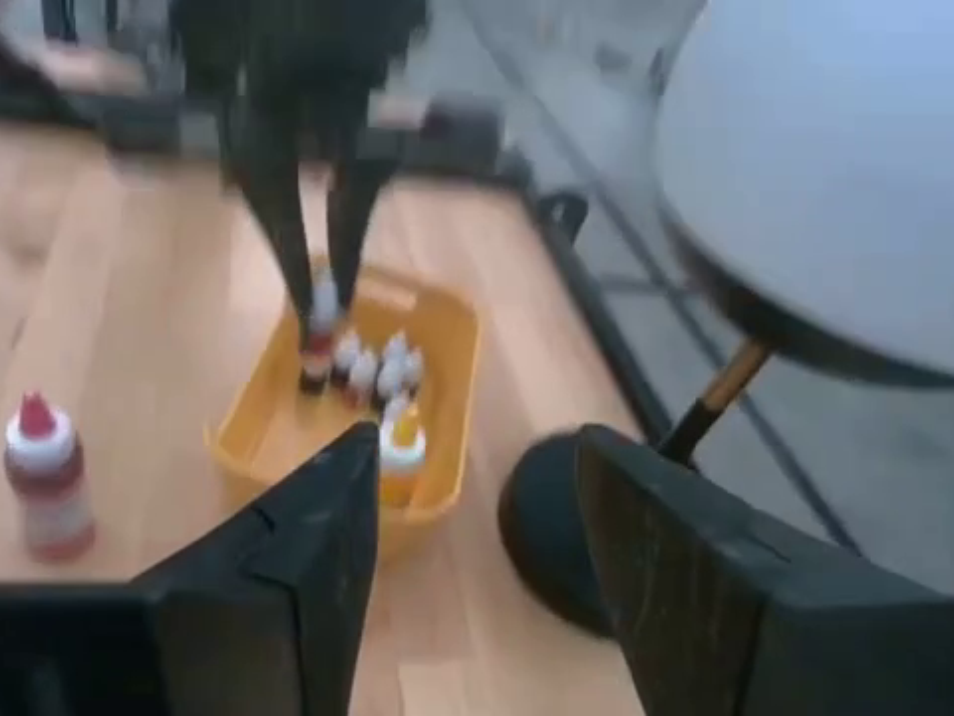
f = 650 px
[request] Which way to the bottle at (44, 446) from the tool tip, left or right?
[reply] Left
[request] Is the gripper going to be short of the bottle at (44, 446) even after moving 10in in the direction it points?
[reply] No
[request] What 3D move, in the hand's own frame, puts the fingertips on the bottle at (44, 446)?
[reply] 6.9in left / 3.4in down / 6.4in forward
